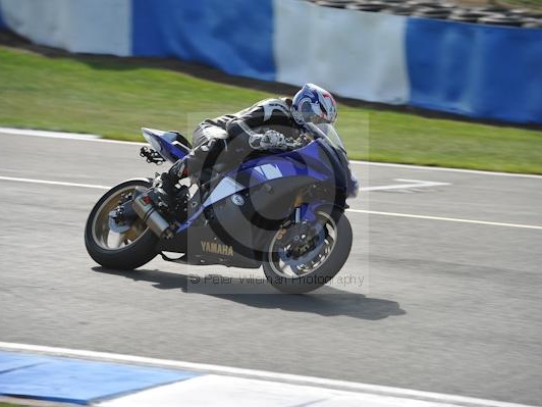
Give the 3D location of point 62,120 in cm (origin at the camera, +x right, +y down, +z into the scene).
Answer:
(-333, -132, 3304)

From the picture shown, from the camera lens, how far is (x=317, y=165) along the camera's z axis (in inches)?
588

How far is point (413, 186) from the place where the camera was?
85.0ft

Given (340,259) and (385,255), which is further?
(385,255)

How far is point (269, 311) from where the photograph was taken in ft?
48.7

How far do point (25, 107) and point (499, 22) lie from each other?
26.8 feet

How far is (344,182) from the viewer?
14975 mm

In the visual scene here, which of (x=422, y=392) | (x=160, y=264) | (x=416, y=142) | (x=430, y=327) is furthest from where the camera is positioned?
(x=416, y=142)

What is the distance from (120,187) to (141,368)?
507 centimetres

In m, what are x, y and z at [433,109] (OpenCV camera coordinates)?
(2.81, -1.62, 35.68)

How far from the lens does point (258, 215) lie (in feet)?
50.4

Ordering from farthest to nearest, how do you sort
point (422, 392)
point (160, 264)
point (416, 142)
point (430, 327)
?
point (416, 142) > point (160, 264) > point (430, 327) > point (422, 392)

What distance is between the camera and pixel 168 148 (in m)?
16.7

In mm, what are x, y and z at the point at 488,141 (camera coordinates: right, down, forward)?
(3459, -988, 32832)

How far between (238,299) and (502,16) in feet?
70.4

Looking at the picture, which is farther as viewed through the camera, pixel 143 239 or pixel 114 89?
pixel 114 89

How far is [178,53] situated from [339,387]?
28874 mm

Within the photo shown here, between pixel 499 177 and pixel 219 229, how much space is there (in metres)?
12.8

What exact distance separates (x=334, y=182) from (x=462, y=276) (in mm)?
2849

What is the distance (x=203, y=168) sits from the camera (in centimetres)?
1590

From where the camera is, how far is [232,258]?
51.1 ft

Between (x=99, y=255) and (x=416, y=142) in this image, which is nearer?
(x=99, y=255)

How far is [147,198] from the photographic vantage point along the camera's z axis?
16.3 m
